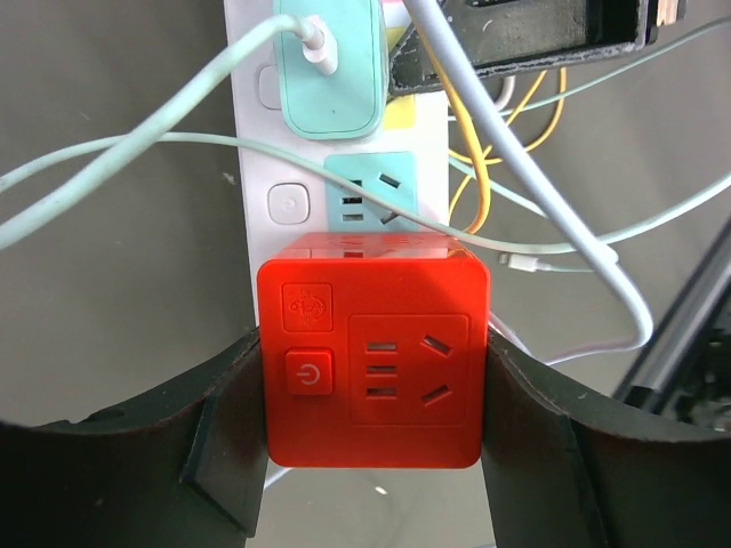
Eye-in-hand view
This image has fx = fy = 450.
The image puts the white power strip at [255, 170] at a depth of 16.2 cm.
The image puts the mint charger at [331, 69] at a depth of 13.2 cm.
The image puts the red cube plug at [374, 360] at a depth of 11.4 cm.
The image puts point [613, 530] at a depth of 6.1 cm.
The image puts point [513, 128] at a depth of 28.8 cm.
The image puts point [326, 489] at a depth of 23.3 cm.
